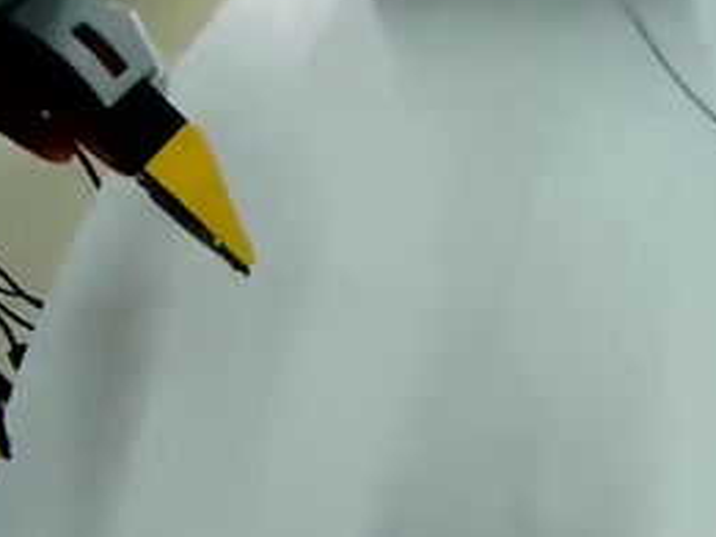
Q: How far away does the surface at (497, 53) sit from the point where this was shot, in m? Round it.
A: About 0.30 metres.
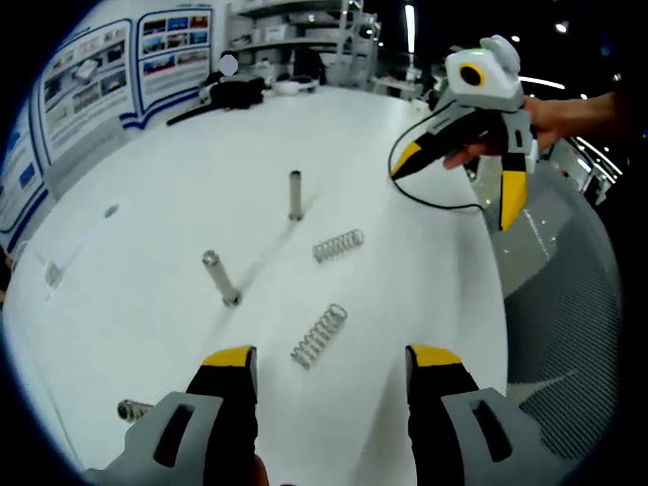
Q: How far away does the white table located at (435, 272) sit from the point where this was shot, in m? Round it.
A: About 0.20 metres.
